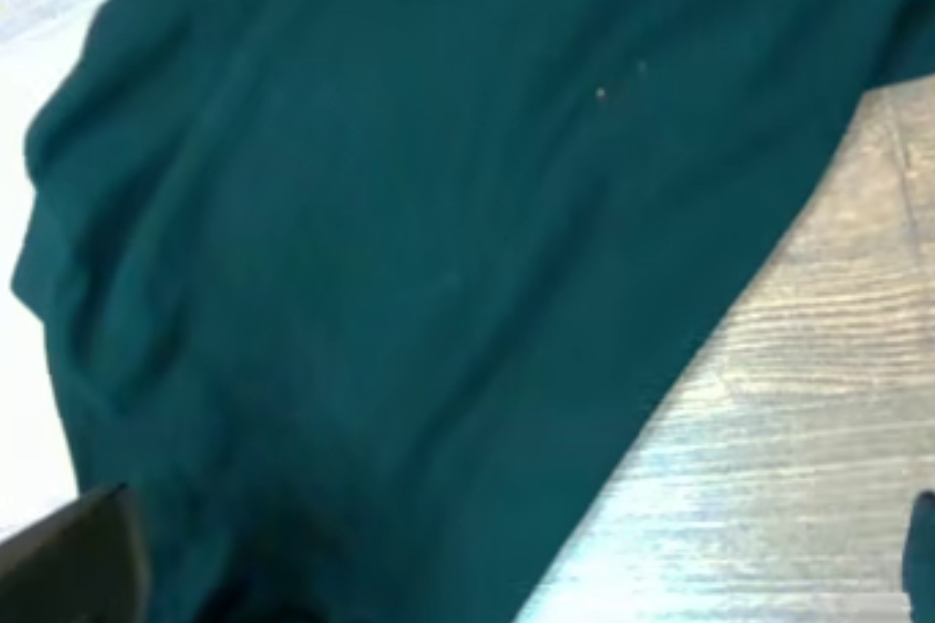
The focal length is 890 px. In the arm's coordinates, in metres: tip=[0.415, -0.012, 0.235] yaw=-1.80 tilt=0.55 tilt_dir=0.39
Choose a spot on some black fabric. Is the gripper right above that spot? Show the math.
Black fabric: at (438, 127)
Going straight down, the gripper lands at: (773, 313)
Offset right in the image ≈ -0.137 m
Offset up in the image ≈ 0.073 m
Image right, in the arm's axes = (cos(yaw), sin(yaw)) = (cos(-1.80), sin(-1.80)) = (-0.227, -0.974)
Image up, in the arm's axes = (-sin(yaw), cos(yaw)) = (0.974, -0.227)
Move = offset right * image right + offset up * image up = -0.137 * (-0.227, -0.974) + 0.073 * (0.974, -0.227) = (0.102, 0.117) m
Goal = tip + move = (0.415, -0.012) + (0.102, 0.117) = (0.517, 0.105) m
Length of the move = sqrt(0.102^2 + 0.117^2) = 0.155 m
Lined up (within 0.02 m)? 0.155 >= 0.02, so no
